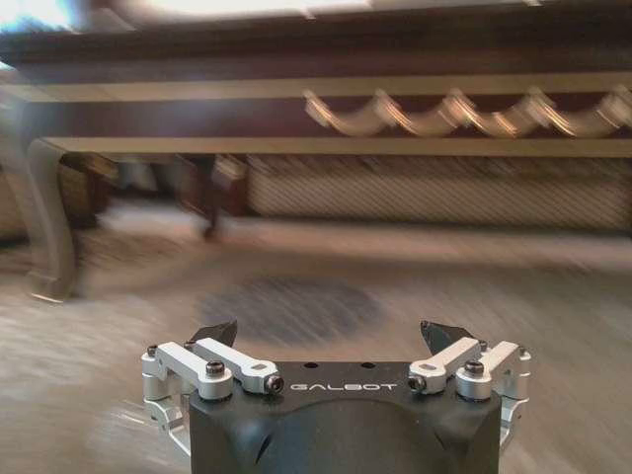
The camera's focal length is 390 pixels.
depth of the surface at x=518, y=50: 529 mm
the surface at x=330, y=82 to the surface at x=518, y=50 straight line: 266 mm
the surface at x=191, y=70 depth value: 642 mm
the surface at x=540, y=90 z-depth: 542 mm
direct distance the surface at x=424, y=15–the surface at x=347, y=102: 155 mm
